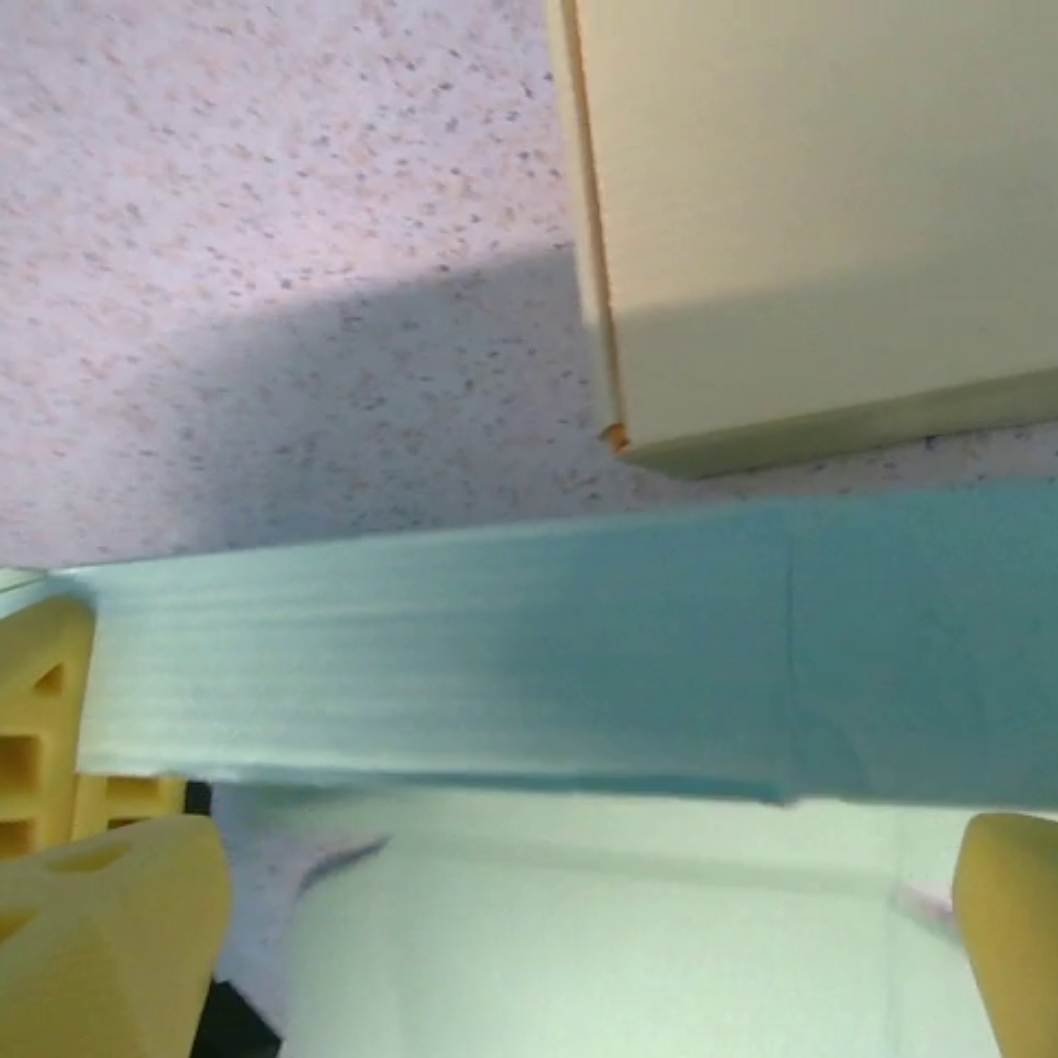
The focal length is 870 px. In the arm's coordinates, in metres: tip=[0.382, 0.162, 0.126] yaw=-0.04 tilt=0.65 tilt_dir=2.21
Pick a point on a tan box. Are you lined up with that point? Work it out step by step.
Tan box: at (878, 221)
Where the gripper would land if lowered vertically: (806, 700)
Gap right in the picture ≈ 0.023 m
Gap up in the picture ≈ 0.091 m
Picture right, in the arm's axes = (cos(yaw), sin(yaw)) = (cos(-0.04), sin(-0.04)) = (0.999, -0.040)
Picture up, in the arm's axes = (-sin(yaw), cos(yaw)) = (0.040, 0.999)
Move = gap right × picture right + gap up × picture up = 0.023 × (0.999, -0.040) + 0.091 × (0.040, 0.999) = (0.027, 0.090) m
New position = tip + move = (0.382, 0.162) + (0.027, 0.090) = (0.409, 0.252) m
Distance to move = √(0.027² + 0.090²) = 0.094 m
Lined up (within 0.02 m)? 0.094 ≥ 0.02, so no
